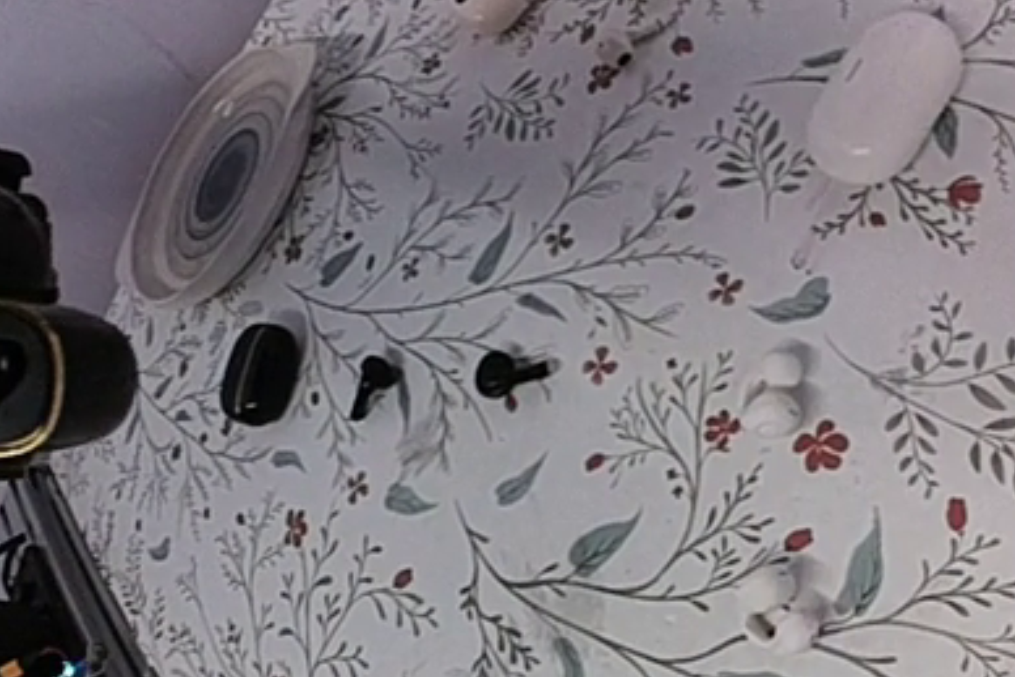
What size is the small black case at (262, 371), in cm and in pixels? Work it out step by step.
Real size ≈ 5.3 cm
Edge pixels: (246, 425), (277, 325)
Size in the image = sqrt((277 - 246)^2 + (425 - 325)^2) = 105 px
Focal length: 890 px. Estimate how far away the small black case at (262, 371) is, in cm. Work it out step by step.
Distance from the camera = focal length * real size / size in the image = 890 * 5.3 / 105 = 44.9 cm
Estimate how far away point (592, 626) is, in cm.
29.8
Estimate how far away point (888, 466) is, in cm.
25.3
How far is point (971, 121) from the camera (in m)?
0.262
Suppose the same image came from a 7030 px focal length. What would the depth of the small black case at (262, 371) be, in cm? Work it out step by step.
Distance from the camera = focal length * real size / size in the image = 7030 * 5.3 / 105 = 354.8 cm
